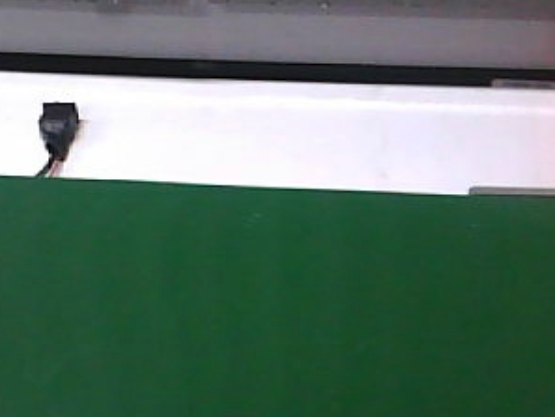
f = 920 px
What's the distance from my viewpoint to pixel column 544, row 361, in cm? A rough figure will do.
Its depth is about 34 cm.

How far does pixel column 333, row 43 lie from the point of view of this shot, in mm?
That's 571 mm.

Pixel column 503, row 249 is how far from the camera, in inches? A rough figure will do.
Somewhere near 15 in.

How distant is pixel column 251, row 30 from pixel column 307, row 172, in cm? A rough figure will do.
Around 11 cm, point to point.

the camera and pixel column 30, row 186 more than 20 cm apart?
Yes

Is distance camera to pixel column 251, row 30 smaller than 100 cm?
Yes

